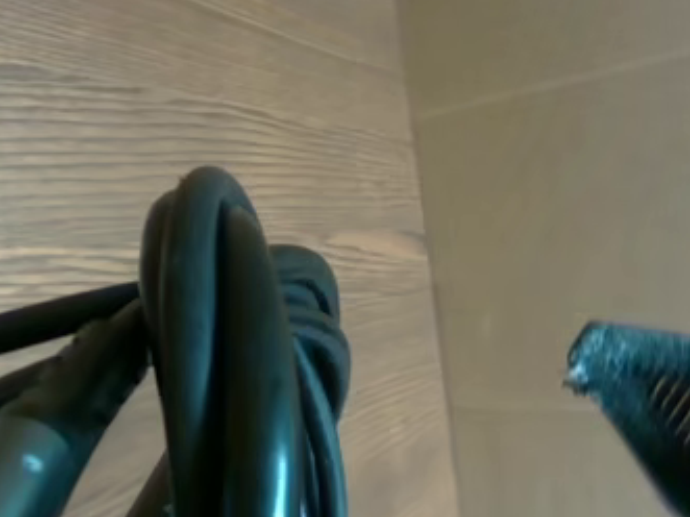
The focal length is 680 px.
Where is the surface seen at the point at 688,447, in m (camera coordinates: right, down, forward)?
(0.097, 0.054, 0.216)

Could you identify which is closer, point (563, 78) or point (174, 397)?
point (174, 397)

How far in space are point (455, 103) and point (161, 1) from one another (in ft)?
1.555

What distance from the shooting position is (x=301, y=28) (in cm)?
71.5

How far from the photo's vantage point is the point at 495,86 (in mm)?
881

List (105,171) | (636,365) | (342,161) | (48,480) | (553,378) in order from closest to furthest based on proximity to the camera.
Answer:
1. (48,480)
2. (636,365)
3. (105,171)
4. (342,161)
5. (553,378)

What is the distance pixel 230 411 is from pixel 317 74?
69.6 centimetres

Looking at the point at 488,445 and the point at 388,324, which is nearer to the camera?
the point at 388,324

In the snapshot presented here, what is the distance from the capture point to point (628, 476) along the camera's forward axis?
834 mm

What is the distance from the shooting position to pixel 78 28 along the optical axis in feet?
1.485

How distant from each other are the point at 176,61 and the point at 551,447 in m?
0.639

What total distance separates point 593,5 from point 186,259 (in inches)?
33.31

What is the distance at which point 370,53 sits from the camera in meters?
0.846

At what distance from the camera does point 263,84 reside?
0.642 metres

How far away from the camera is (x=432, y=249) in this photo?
93.3 centimetres

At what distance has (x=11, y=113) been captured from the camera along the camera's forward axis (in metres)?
0.398

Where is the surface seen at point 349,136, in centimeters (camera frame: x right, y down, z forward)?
(0.2, -13.9, 78.1)

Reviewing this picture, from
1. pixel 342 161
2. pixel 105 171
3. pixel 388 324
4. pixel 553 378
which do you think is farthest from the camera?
pixel 553 378

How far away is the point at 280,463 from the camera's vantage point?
0.231 ft

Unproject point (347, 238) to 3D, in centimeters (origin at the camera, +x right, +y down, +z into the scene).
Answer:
(0.0, -2.2, 75.2)

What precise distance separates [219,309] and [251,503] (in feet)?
0.080

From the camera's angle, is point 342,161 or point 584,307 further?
point 584,307

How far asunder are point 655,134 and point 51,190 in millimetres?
653
